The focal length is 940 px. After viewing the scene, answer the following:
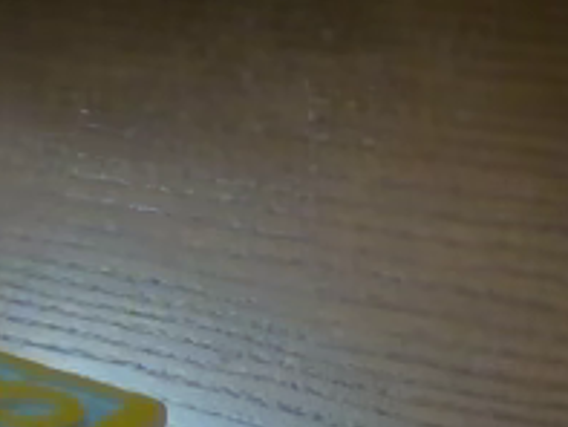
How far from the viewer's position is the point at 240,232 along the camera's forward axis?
212mm

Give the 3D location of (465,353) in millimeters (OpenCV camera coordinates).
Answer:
(38, 31, 210)

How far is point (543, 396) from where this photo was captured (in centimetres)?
21.0

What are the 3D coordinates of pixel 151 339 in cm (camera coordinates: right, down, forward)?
(-3.1, 2.9, 21.5)

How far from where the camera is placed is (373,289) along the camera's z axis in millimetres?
211

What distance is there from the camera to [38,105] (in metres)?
0.213

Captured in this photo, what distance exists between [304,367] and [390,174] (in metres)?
0.046

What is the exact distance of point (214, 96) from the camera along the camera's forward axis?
8.26 inches

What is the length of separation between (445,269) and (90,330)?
8.1 centimetres

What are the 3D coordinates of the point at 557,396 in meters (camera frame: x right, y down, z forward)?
(0.057, 0.040, 0.210)

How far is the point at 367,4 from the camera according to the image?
0.206 meters

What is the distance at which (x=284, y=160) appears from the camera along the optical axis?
0.210 m

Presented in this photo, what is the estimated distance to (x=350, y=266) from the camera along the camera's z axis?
0.211m

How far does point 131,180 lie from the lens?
213 mm
